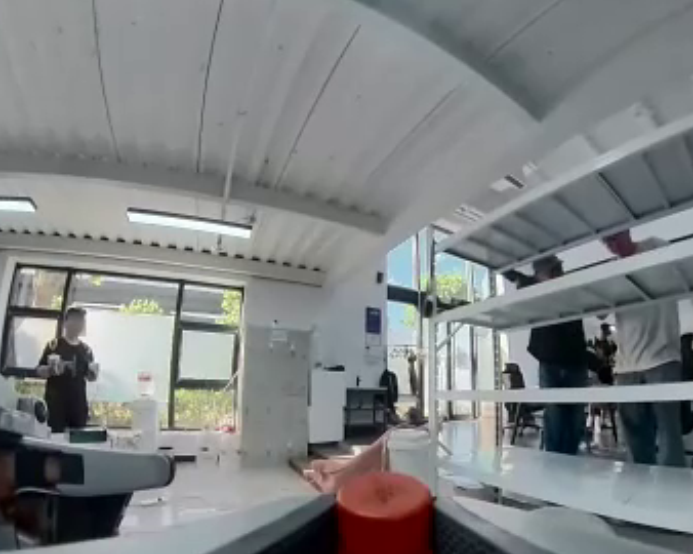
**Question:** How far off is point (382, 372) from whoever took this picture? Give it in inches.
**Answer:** 196.1 inches

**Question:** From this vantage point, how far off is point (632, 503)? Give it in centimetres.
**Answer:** 56.4 centimetres

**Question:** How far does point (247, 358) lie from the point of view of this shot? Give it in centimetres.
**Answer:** 385.9 centimetres

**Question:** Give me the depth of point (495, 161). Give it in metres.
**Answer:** 2.140 metres

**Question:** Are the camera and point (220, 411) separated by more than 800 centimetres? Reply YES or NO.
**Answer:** NO

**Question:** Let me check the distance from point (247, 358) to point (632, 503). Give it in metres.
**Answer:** 3.976 metres

